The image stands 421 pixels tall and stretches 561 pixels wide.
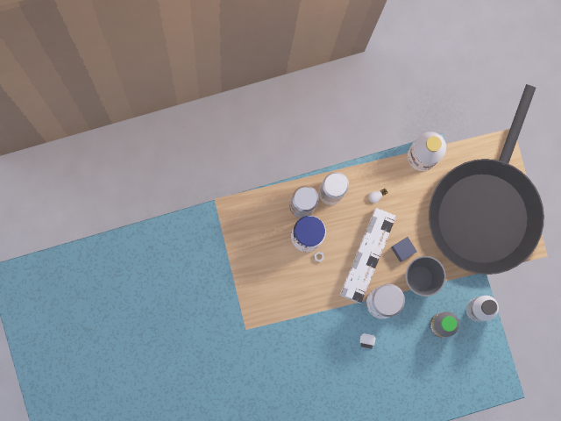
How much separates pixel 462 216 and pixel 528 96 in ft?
0.921

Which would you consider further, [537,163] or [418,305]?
[537,163]

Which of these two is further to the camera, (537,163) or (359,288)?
(537,163)

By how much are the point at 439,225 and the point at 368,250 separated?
165 millimetres

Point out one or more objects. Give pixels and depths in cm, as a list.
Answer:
- box [367, 255]: 294.6 cm
- bottle [426, 151]: 286.4 cm

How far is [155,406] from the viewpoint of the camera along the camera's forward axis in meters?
2.934

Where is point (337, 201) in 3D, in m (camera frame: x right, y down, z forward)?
(0.117, -0.019, 2.931)

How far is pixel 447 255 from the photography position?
9.670ft

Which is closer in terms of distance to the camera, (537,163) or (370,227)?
(370,227)

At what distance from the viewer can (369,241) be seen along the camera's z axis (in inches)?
116.09

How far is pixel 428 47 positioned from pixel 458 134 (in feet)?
0.804

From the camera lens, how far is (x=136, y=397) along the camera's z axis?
2934 millimetres

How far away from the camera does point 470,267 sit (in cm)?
295.4

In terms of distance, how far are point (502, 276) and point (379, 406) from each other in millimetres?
913

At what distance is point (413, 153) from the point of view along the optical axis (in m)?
2.920

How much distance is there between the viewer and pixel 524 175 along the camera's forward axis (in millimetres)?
2968

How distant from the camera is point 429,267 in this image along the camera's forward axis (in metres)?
2.965

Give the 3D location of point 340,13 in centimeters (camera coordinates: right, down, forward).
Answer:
(13.6, -44.6, 325.8)
